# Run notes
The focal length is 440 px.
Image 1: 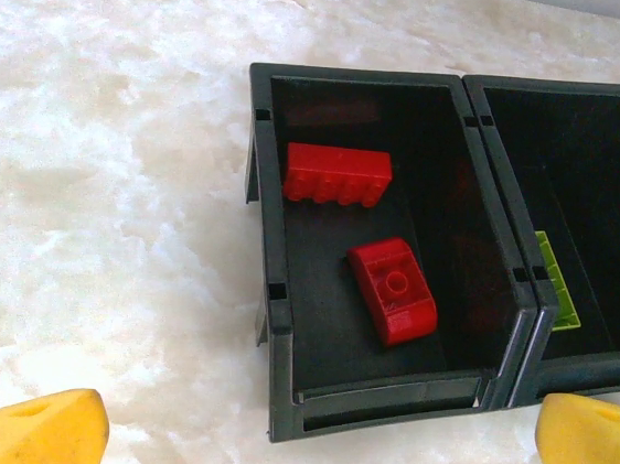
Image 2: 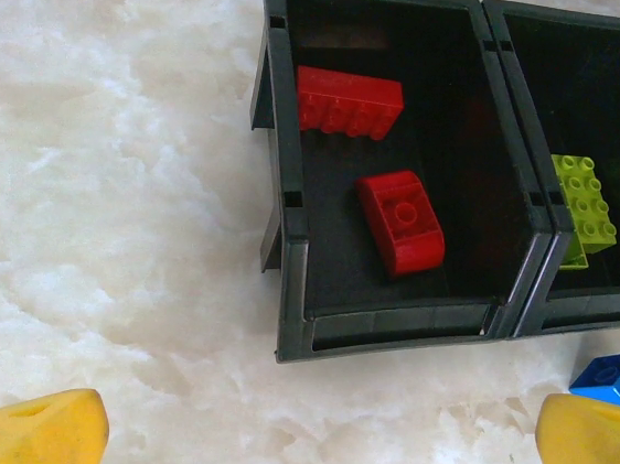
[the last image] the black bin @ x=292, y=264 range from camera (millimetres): 169
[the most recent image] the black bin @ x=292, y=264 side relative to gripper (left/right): left
